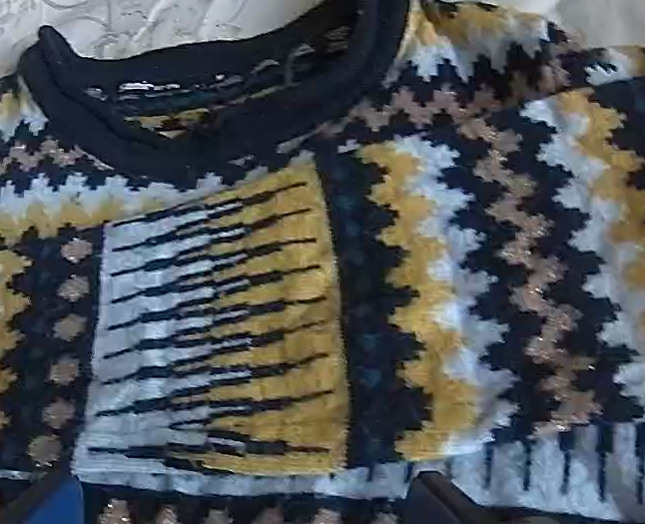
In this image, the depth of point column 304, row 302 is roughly 240 mm.
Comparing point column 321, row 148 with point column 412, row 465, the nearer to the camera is point column 412, row 465.
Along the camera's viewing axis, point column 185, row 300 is 251 mm out.
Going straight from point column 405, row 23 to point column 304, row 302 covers 132 mm.
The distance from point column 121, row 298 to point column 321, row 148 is 94 mm.
